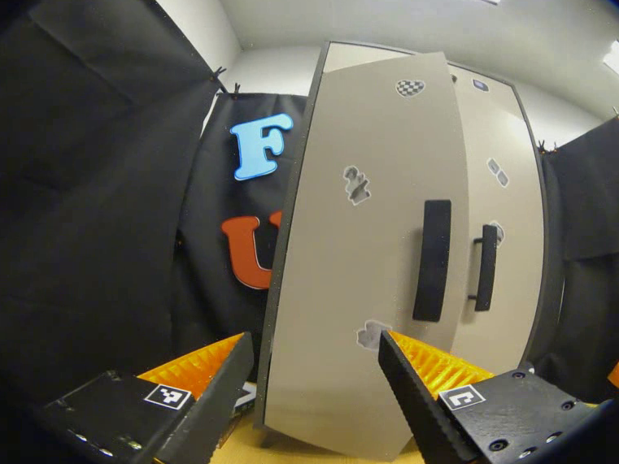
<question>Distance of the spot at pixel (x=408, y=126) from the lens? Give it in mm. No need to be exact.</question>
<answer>Approximately 340 millimetres</answer>
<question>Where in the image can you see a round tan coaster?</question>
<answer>Not in view</answer>
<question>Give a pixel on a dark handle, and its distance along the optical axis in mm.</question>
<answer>(x=432, y=260), 278 millimetres</answer>
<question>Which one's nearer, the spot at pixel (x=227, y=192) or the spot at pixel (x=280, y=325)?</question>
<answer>The spot at pixel (x=280, y=325)</answer>
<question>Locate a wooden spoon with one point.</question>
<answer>No wooden spoon visible</answer>
